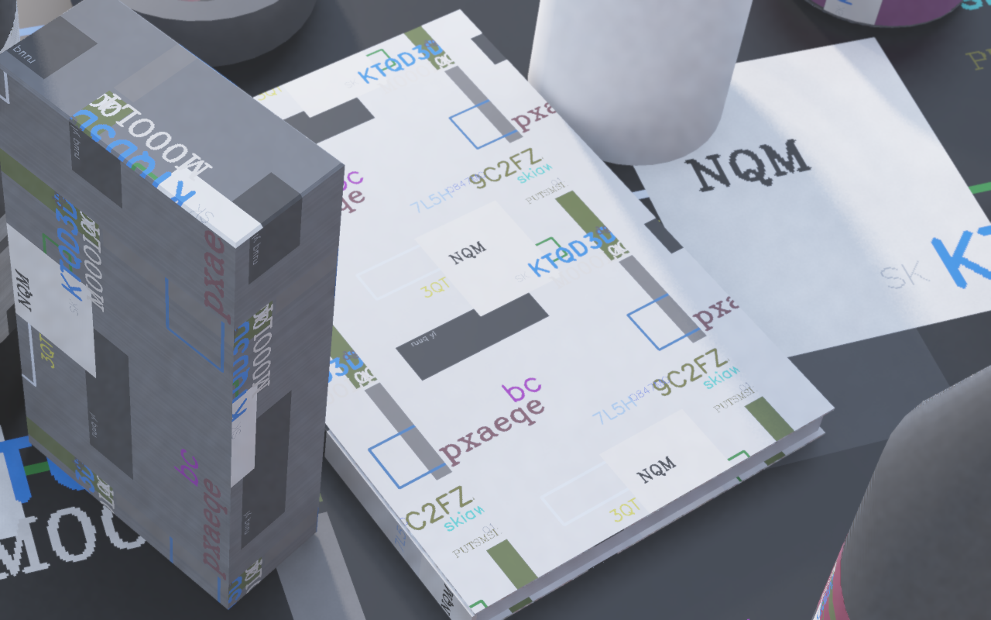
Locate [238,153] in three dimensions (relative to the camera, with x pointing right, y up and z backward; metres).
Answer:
(-0.065, 0.040, -0.564)

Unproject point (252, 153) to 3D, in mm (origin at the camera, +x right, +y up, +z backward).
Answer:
(-62, 40, -564)

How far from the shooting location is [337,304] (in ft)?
2.427

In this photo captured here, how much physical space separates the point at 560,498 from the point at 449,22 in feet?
0.701

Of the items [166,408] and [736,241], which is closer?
[166,408]

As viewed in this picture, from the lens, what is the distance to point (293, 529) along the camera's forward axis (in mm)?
684

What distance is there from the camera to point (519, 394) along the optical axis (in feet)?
2.377

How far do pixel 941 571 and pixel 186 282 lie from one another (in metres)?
0.208

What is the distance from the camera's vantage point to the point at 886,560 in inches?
19.63

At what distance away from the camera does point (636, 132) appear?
0.800 m

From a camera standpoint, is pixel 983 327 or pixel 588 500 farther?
pixel 983 327

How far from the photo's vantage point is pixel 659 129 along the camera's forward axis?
80.0cm

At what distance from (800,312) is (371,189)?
0.156 meters

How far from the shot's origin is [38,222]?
61.2 cm

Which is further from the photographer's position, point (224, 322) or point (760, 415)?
point (760, 415)

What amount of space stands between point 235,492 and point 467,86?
0.231 m

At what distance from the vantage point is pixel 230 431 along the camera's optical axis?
60.7 centimetres

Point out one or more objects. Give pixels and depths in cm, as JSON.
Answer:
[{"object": "box", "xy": [169, 290], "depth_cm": 58.2}]
